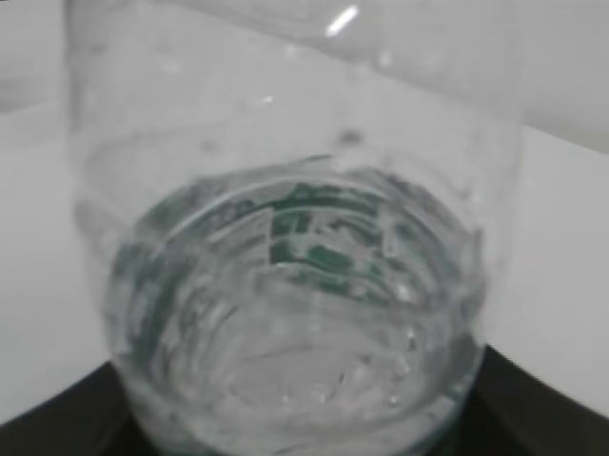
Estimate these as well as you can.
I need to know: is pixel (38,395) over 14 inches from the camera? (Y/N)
N
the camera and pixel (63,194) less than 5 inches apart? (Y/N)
N
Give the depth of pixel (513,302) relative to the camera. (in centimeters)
20.8 centimeters
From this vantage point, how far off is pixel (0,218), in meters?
0.258 meters
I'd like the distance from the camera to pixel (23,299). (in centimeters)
20.9 centimeters
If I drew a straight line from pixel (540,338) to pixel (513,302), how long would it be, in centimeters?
2.0 centimeters
